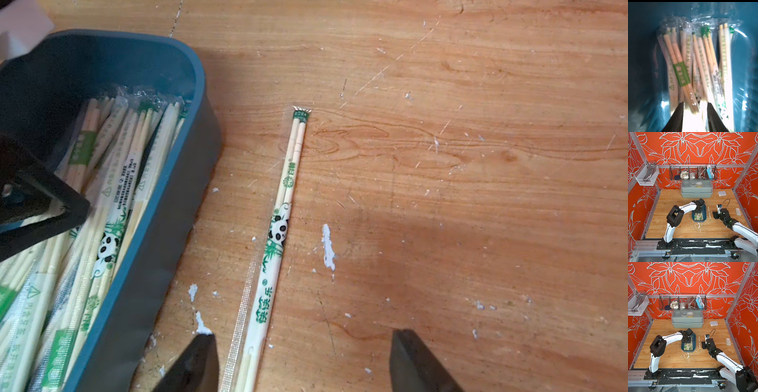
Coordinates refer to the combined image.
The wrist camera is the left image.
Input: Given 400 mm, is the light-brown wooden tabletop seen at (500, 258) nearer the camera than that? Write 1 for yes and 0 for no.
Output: 1
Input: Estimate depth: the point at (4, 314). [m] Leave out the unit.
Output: 0.208
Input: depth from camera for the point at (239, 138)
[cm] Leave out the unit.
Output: 25.1
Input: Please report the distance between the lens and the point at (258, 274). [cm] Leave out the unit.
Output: 21.0
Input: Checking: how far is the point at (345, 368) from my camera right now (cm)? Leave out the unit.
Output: 18.9
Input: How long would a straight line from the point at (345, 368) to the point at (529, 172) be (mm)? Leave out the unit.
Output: 167
